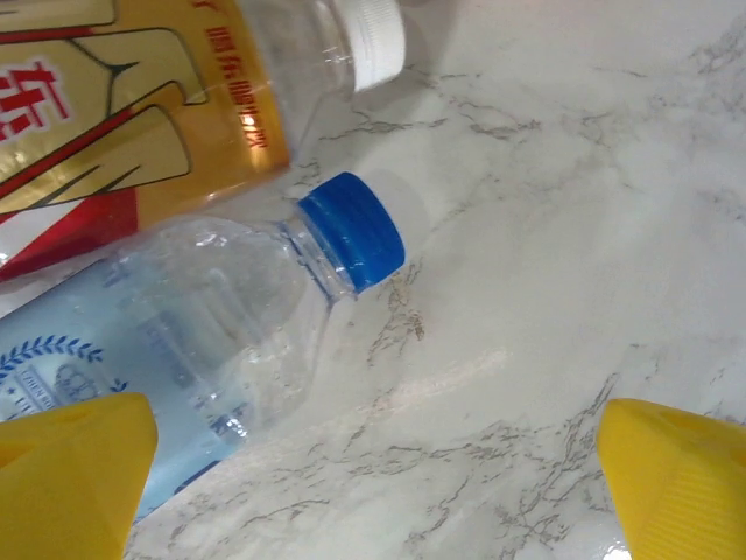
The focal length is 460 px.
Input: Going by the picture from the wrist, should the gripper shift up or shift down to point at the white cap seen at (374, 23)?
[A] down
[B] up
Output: B
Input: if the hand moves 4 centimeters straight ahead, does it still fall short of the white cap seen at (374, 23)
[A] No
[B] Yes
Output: B
